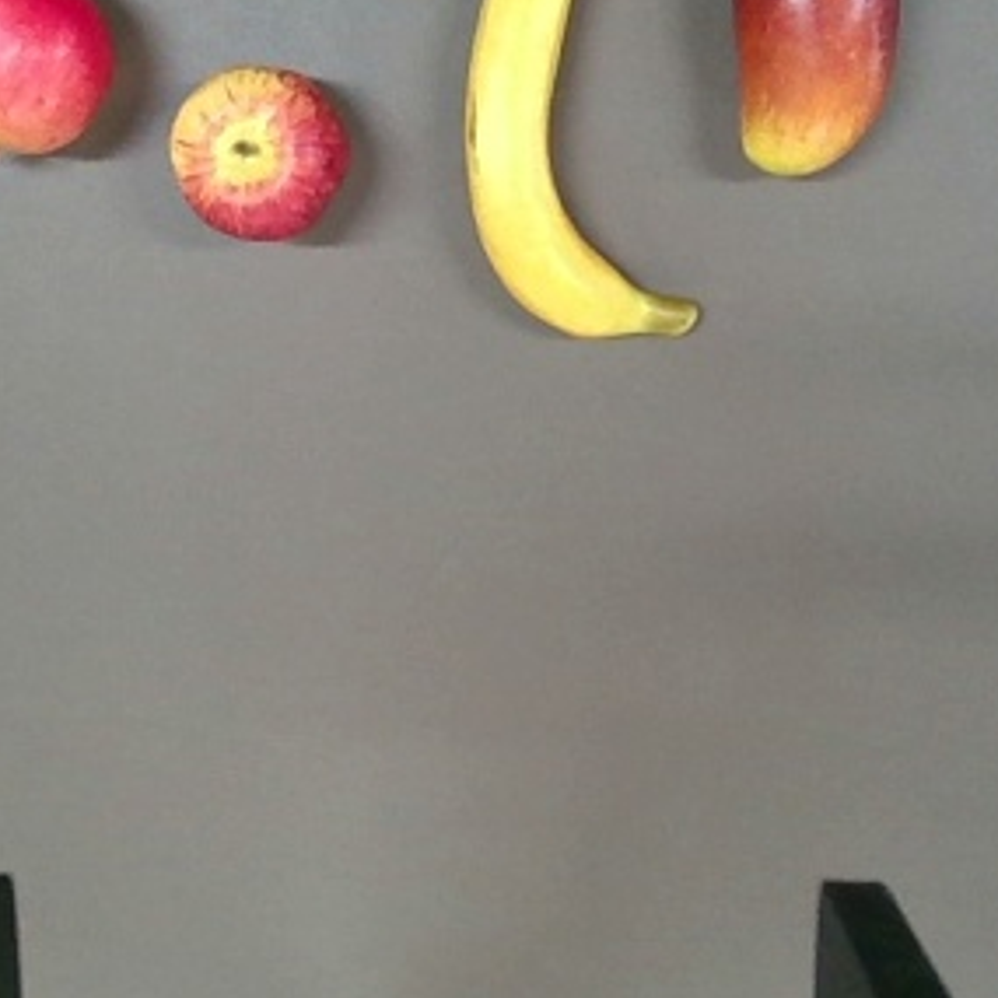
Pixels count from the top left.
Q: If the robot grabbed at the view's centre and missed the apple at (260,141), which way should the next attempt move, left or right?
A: Left
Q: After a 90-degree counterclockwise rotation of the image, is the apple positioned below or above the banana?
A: Below
